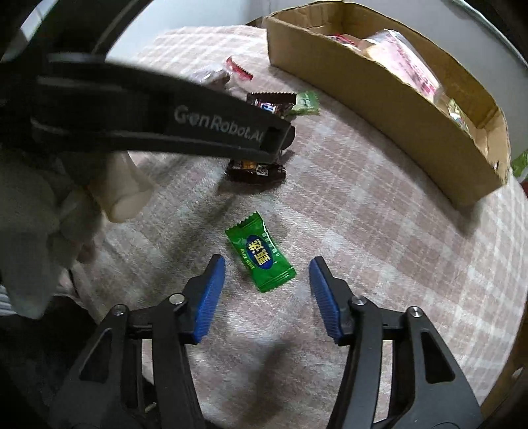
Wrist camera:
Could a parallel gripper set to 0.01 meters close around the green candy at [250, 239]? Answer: No
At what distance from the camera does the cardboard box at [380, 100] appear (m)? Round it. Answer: It's about 0.12 meters away.
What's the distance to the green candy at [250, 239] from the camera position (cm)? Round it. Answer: 12 centimeters from the camera.
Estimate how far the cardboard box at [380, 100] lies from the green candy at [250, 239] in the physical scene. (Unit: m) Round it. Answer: Straight line: 0.14 meters.
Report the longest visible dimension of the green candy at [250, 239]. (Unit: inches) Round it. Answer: My estimate is 2 inches.
